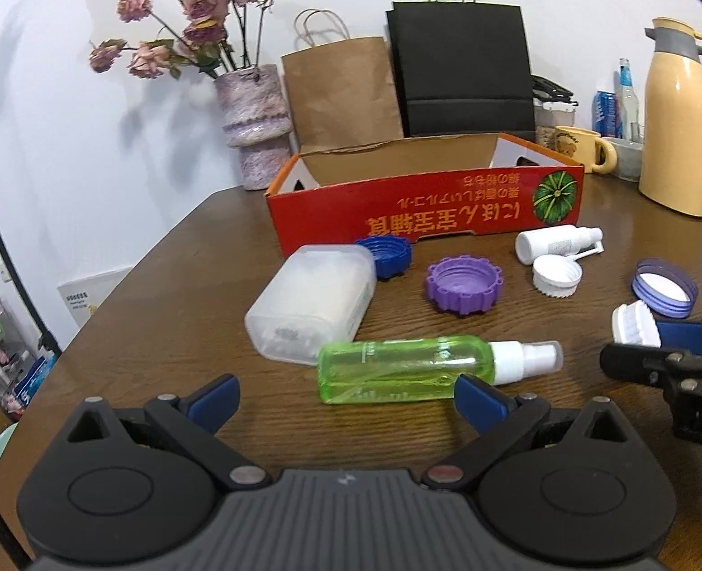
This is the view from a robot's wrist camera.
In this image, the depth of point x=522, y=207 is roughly 31 cm.
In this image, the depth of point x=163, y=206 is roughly 76 cm.
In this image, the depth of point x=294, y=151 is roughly 69 cm.
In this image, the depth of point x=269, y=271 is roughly 33 cm.
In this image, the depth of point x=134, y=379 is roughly 22 cm.
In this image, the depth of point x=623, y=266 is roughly 24 cm.
